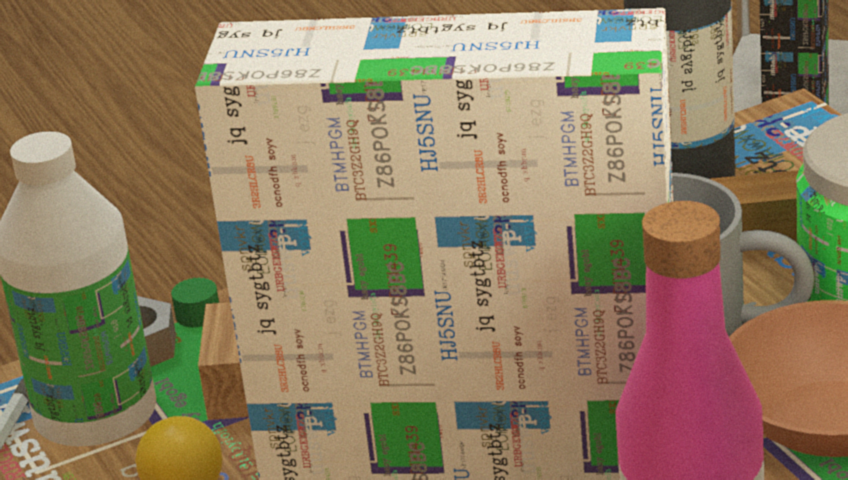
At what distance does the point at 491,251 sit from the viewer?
986 millimetres

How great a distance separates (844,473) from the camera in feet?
3.800

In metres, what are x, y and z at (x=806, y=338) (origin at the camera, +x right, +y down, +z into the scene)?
(0.196, 0.050, 1.222)

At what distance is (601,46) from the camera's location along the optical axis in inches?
37.57

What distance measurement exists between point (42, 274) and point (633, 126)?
0.362m

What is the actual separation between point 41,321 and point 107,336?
0.034 m

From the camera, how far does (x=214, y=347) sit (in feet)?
4.062

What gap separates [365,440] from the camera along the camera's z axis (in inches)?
41.22

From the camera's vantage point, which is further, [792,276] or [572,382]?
[792,276]

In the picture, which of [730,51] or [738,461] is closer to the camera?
[738,461]

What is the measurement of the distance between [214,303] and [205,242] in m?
1.455

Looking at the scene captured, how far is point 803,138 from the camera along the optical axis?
4.692ft

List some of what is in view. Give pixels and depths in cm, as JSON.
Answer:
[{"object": "block", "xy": [221, 365], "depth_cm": 122.5}]

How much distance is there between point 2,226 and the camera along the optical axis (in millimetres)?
1192

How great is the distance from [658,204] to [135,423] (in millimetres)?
385

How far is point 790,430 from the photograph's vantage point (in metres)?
1.134

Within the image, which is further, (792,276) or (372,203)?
(792,276)

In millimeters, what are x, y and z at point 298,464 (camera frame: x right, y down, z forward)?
(-56, 99, 1058)
